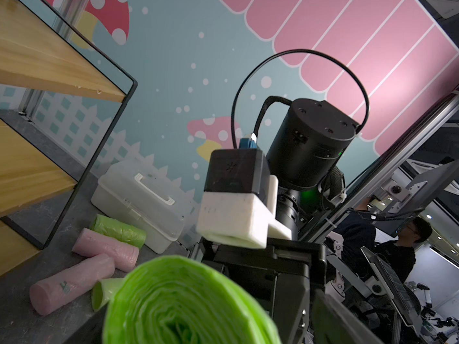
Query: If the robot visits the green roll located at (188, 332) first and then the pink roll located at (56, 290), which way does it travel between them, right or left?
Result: Left.
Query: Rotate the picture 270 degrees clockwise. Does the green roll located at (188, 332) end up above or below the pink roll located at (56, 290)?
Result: Above.
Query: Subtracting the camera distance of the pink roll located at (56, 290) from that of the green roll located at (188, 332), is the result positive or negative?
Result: Negative.
